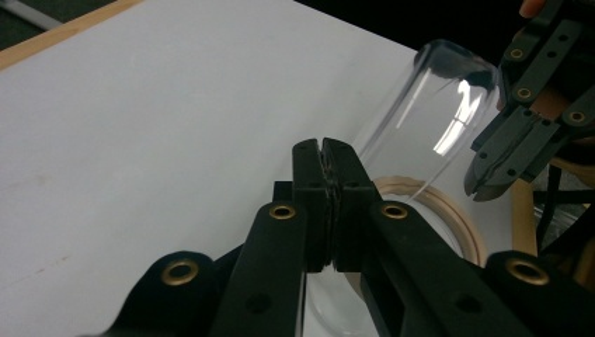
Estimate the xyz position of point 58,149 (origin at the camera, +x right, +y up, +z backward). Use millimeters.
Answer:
(-197, 16, -249)

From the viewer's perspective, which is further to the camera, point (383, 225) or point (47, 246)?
point (47, 246)

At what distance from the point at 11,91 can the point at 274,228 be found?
33.4cm

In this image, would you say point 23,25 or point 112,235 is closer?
point 112,235

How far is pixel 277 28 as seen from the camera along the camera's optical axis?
429 millimetres

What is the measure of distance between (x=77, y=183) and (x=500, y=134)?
28.1 centimetres

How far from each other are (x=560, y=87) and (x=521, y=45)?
0.030 meters

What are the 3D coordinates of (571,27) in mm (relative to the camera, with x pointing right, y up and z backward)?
(128, 66, -141)

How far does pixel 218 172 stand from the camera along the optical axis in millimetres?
269

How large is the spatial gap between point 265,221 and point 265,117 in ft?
0.848

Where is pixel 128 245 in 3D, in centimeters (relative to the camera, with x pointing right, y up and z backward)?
(-12.1, -5.4, -21.6)

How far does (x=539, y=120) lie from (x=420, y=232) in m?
0.105

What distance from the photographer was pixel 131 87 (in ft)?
1.008

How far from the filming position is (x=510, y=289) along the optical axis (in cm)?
5.6

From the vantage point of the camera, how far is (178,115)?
0.298 m

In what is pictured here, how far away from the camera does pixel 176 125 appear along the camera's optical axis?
0.290 m

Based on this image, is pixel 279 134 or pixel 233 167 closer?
pixel 233 167

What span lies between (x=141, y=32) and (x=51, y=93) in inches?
5.17

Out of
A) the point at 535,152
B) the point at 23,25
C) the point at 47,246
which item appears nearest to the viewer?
the point at 535,152

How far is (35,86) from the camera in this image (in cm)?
28.2

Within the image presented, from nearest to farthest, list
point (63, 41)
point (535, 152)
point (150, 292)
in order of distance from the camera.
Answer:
point (150, 292) → point (535, 152) → point (63, 41)

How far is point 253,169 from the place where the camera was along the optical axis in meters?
0.278

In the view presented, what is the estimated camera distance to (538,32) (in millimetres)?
145
